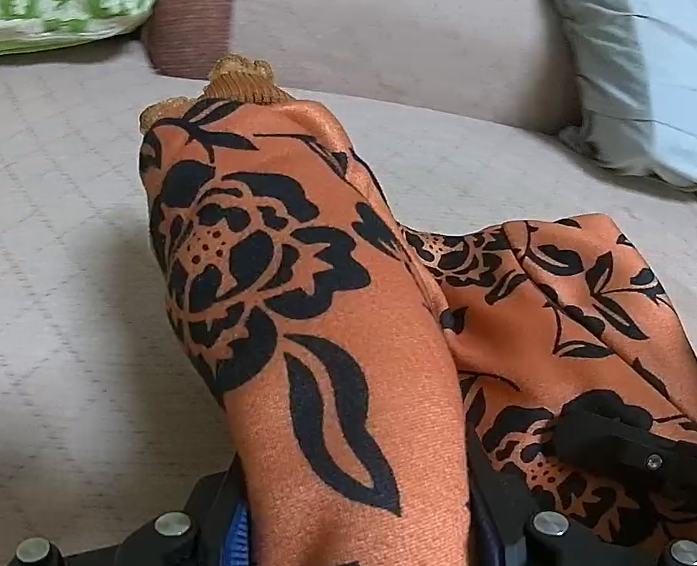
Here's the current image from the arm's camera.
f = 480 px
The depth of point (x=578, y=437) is 14 centimeters.
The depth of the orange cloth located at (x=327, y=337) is 10 centimeters.
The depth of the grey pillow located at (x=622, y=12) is 42 centimeters.
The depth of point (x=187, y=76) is 46 centimeters.
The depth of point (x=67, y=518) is 15 centimeters.
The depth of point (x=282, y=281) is 11 centimeters.
